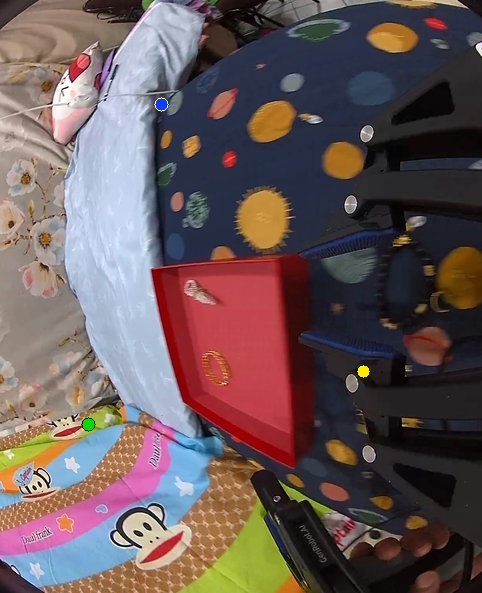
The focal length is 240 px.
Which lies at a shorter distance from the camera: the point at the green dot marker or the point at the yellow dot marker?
the point at the yellow dot marker
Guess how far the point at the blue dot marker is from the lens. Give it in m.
0.330 m
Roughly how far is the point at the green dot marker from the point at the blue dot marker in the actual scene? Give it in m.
1.096 m
